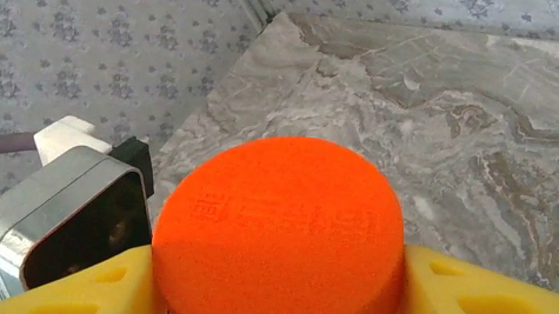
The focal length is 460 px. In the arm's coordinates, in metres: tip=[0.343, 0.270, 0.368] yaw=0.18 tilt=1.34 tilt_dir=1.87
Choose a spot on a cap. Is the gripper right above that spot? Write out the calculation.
Cap: pixel (278, 222)
Spot straight below the gripper: (278, 274)
Offset right in the image: about 0.005 m
Offset up in the image: about 0.005 m
Image right, in the arm's axes = (cos(yaw), sin(yaw)) = (cos(0.18), sin(0.18)) = (0.984, 0.179)
Image up, in the arm's axes = (-sin(yaw), cos(yaw)) = (-0.179, 0.984)
Move = offset right * image right + offset up * image up = 0.005 * (0.984, 0.179) + 0.005 * (-0.179, 0.984) = (0.004, 0.006) m
Target = tip + move = (0.343, 0.270) + (0.004, 0.006) = (0.347, 0.276) m
Distance to move = sqrt(0.004^2 + 0.006^2) = 0.007 m
Lined up (within 0.02 m)? 0.007 < 0.02, so yes
